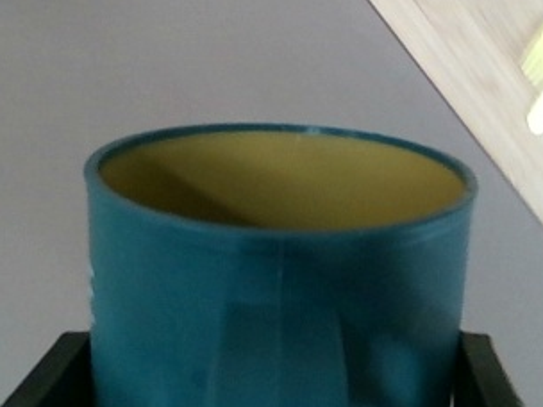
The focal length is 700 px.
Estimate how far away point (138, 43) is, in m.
0.418
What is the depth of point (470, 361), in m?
0.138
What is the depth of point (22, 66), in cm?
41.6
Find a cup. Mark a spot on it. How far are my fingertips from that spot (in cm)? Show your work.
Where the fingertips would meet: pixel (274, 381), depth ≈ 16.4 cm
Cup: pixel (279, 265), depth ≈ 10.3 cm
Ahead = object depth - fingertip depth = 10.3 - 16.4 = -6.1 cm
Right of the fingertips ≈ 0.5 cm
Down from the fingertips ≈ -4.1 cm
Distance = sqrt(ahead^2 + right^2 + down^2) = sqrt((-6.1)^2 + 0.5^2 + (-4.1)^2) = 7.4 cm
